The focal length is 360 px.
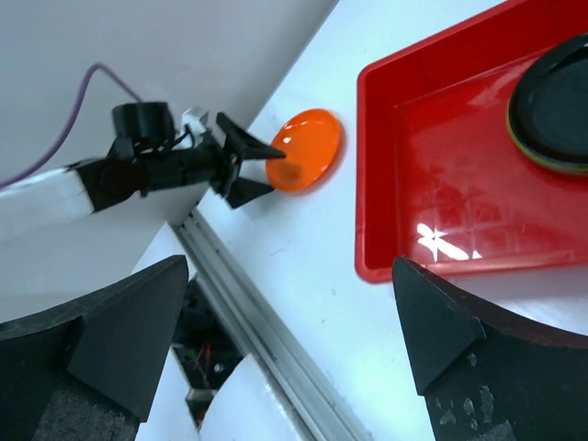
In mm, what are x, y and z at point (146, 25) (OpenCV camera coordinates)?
(-265, -328, 607)

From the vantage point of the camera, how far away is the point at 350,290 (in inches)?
18.14

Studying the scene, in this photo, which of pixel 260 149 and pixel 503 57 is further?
pixel 260 149

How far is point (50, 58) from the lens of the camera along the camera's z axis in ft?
1.829

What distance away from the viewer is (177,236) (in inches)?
29.38

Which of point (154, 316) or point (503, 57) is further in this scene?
point (503, 57)

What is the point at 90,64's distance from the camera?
590 millimetres

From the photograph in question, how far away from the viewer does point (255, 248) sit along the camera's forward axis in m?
0.596

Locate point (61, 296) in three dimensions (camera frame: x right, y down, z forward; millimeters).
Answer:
(-505, 164, 747)

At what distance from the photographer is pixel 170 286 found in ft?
0.429

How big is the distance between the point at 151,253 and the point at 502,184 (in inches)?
26.87

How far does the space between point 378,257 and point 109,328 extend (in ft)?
1.084

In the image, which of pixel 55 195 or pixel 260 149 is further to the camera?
pixel 260 149

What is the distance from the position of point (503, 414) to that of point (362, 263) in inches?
12.08

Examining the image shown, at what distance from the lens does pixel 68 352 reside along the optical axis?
0.247ft

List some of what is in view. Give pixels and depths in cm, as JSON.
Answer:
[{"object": "orange plate", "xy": [306, 150], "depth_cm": 60.0}, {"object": "rail", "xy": [266, 331], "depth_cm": 52.5}]

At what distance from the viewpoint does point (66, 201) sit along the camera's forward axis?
1.288 feet

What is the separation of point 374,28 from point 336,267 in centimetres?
42.1
